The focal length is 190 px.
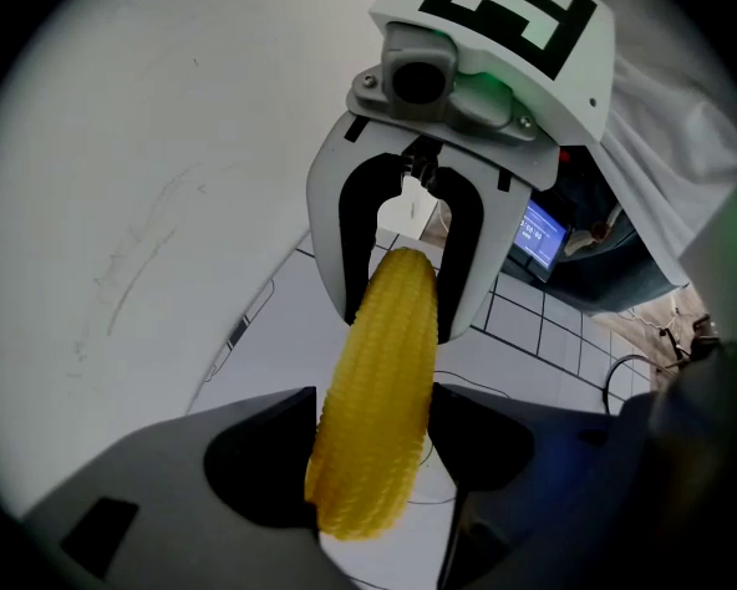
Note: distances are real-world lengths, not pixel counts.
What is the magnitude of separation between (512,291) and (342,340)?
20.3 centimetres

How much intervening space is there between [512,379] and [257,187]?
32.4 cm

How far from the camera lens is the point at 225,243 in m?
0.161

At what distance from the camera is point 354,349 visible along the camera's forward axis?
79 millimetres

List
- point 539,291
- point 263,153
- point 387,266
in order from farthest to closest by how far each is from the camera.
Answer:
point 539,291
point 263,153
point 387,266

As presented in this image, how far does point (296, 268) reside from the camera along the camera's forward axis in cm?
23.3

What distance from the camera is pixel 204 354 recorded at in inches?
6.88

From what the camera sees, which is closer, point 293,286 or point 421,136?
point 421,136

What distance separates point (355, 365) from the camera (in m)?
0.073

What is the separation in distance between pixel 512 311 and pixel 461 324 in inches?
5.69

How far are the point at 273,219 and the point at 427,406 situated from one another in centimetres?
23.2

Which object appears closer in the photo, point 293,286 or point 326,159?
point 326,159

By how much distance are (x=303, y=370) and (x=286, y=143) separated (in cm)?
24.6

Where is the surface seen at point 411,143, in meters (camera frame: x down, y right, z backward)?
(-0.067, 0.019, -0.069)

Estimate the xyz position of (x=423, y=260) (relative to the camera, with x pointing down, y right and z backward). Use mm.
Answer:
(-19, 31, -101)

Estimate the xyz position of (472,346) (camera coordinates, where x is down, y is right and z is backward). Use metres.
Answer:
(0.051, 0.103, -0.168)

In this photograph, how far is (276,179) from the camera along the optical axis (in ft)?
0.589

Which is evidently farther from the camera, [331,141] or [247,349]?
[247,349]

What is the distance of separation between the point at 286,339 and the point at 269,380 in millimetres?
48

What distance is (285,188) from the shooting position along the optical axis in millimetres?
194

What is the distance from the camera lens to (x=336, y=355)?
179 mm

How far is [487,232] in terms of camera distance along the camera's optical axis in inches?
2.87

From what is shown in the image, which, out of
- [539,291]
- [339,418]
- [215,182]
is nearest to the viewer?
[339,418]
